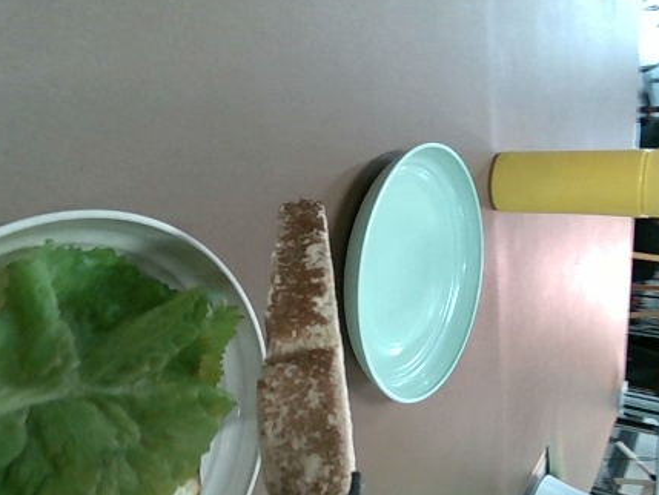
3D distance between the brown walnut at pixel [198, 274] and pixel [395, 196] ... Not in view.
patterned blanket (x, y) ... No patterned blanket visible.
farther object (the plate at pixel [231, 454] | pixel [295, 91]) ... Pixel [295, 91].
